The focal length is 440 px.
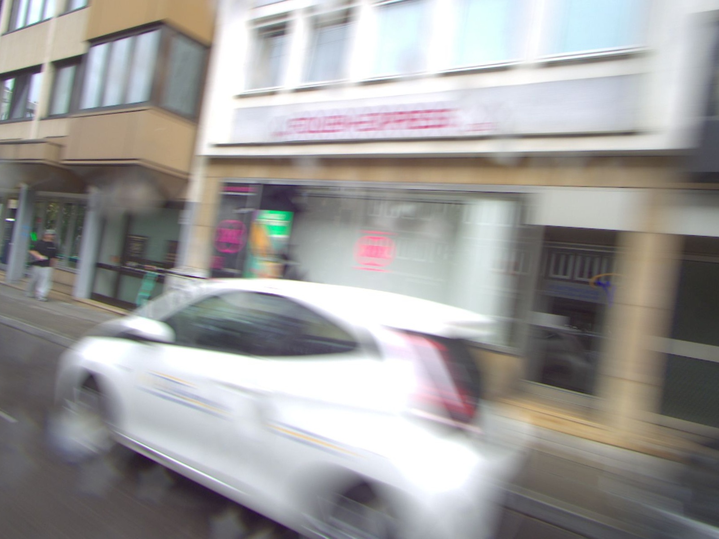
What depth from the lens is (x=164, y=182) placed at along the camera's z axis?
341 inches

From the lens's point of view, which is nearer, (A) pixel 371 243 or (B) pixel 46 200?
(A) pixel 371 243

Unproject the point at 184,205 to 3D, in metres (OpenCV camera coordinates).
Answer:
(-3.66, -1.29, 9.21)

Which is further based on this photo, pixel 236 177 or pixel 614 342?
pixel 236 177

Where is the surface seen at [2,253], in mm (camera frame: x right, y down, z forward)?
(-11735, -500, 14340)

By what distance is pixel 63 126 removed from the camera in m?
11.7

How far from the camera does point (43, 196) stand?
13.7 meters

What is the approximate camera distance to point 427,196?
22.6 feet

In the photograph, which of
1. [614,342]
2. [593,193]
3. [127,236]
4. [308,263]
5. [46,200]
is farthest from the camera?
[46,200]

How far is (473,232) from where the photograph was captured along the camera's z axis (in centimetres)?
606

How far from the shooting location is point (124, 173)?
8.76 meters

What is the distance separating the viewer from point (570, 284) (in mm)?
8455

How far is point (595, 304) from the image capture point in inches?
323

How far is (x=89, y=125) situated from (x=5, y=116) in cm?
856

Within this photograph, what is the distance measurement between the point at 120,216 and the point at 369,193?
7150 mm

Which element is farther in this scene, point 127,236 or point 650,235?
point 127,236

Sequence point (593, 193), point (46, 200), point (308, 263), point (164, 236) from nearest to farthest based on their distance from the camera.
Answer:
point (593, 193) < point (308, 263) < point (164, 236) < point (46, 200)

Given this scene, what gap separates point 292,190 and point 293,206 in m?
0.34

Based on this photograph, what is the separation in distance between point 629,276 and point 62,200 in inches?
578

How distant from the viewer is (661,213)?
4982mm

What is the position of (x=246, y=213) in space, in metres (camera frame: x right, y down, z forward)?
(-2.04, -0.98, 8.00)

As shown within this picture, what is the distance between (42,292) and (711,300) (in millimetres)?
12691

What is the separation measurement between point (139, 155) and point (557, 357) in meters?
8.60
